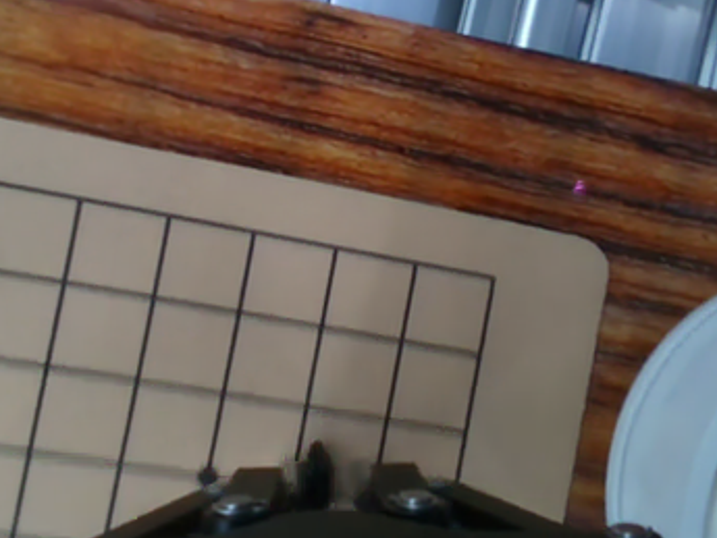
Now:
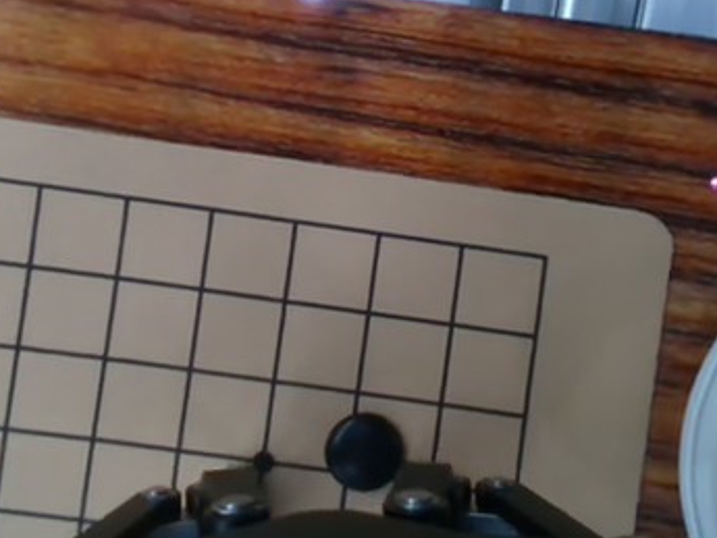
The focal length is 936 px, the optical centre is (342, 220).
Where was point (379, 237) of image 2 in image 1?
[335, 251]
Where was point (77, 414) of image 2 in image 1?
[15, 424]
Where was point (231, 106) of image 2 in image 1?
[193, 111]
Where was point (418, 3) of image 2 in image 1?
[385, 20]
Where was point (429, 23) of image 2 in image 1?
[394, 41]
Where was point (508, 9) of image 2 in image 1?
[468, 33]
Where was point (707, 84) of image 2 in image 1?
[648, 120]
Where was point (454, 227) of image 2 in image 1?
[408, 244]
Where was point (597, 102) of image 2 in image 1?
[548, 131]
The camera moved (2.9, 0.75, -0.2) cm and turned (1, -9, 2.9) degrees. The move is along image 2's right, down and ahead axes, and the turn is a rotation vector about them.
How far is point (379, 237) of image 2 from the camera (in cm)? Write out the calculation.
Same point in image 1: (335, 251)
Lens distortion: small
With the camera's turn undone = (335, 251) rotated by (-1, 9, -2.9) degrees = (485, 264)
Parallax in x = 485 − 379 = 106 px
Pixels from centre = 485 − 342 = 143 px
Depth = (focal length × move right − pixels from centre × move ahead) ÷ parallax = (936 × 2.9 − 143 × (-0.2)) ÷ 106 = (2714.4 − (-28.6)) ÷ 106 = 2743 ÷ 106 = 25.9 cm
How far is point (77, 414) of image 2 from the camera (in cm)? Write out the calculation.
Same point in image 1: (15, 424)
Lens distortion: small
With the camera's turn undone = (15, 424) rotated by (-1, 9, -2.9) degrees = (182, 445)
Parallax in x = 182 − 77 = 105 px
Pixels from centre = 182 − 342 = -160 px
Depth = (focal length × move right − pixels from centre × move ahead) ÷ parallax = (936 × 2.9 − (-160) × (-0.2)) ÷ 105 = (2714.4 − 32) ÷ 105 = 2682.4 ÷ 105 = 25.5 cm
